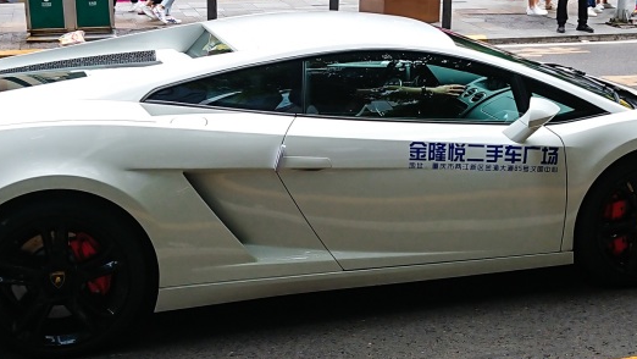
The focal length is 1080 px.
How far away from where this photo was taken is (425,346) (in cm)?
478

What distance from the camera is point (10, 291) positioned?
4.50 m

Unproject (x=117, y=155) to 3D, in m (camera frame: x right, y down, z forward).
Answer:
(-0.82, -0.10, 4.49)

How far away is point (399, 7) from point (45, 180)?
11.9m

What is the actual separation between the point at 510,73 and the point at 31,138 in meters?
2.27

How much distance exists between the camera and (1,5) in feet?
64.9

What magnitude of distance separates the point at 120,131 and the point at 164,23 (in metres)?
11.6

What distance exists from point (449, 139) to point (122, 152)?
1481 millimetres

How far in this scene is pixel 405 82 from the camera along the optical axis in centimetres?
511

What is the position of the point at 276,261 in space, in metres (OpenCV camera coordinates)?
(-0.18, 0.36, 4.77)

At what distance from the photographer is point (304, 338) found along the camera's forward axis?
489 centimetres

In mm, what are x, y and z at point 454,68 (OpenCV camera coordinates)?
(661, -535, 5190)

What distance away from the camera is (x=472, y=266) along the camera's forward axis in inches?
202

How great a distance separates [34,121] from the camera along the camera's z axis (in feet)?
14.8

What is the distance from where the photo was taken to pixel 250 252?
4736mm

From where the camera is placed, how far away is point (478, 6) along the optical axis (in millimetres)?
19792

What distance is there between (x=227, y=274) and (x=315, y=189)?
529 millimetres

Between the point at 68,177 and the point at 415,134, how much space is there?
5.06ft
